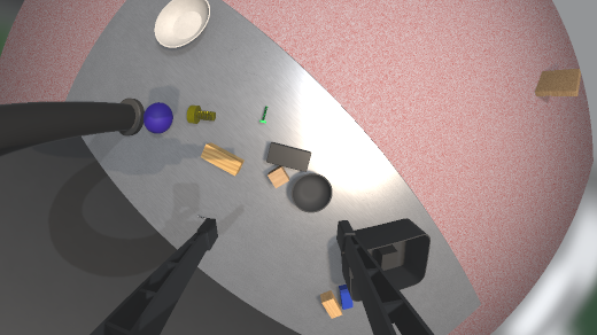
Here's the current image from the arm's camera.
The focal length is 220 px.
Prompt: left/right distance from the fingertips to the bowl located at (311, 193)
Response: Right: 53 millimetres.

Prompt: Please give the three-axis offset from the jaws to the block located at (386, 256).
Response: Right: 232 millimetres, down: 225 millimetres and forward: 262 millimetres.

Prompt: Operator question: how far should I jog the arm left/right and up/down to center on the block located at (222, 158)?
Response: Left: 125 millimetres and up: 2 millimetres.

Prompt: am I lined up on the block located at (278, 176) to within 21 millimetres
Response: No.

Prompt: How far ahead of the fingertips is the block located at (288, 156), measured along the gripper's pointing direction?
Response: Approximately 284 millimetres.

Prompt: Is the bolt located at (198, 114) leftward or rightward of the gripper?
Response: Left.

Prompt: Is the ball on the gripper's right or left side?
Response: Left.

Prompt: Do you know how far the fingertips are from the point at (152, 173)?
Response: Approximately 443 millimetres.

